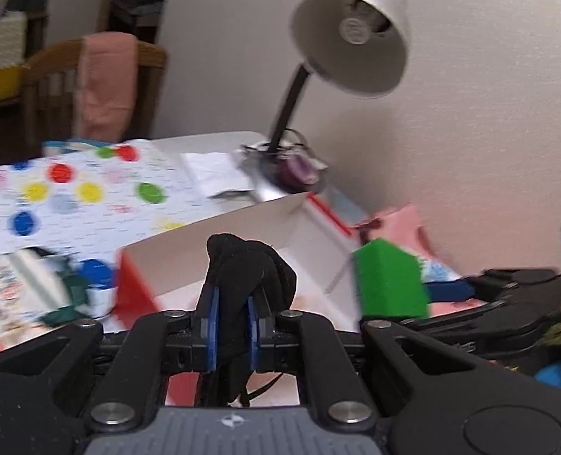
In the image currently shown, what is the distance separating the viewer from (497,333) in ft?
0.633

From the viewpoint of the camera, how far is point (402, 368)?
0.074 m

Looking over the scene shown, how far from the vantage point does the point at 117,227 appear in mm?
507

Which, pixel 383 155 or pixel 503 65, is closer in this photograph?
pixel 503 65

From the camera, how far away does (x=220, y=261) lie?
139 mm

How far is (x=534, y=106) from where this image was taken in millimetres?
533

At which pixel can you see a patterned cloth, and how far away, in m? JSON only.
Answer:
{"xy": [19, 286], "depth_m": 0.358}

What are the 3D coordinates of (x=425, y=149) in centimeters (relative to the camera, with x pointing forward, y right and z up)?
(68.7, 26.3, 13.4)

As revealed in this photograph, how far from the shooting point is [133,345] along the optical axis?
3.17 inches

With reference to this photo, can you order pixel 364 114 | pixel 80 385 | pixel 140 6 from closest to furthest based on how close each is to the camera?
pixel 80 385 < pixel 364 114 < pixel 140 6

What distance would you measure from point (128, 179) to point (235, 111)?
0.436 meters

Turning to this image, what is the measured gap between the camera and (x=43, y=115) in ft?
3.021

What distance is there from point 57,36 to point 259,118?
4.706 ft

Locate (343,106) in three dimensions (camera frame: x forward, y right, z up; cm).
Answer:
(76.4, 12.8, 23.4)

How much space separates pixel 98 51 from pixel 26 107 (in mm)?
238

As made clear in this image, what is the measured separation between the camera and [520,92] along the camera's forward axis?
1.776 feet

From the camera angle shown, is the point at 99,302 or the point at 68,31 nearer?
the point at 99,302

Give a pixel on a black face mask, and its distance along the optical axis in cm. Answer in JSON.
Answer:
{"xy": [244, 275], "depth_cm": 13.5}

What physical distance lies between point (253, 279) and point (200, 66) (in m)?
0.963
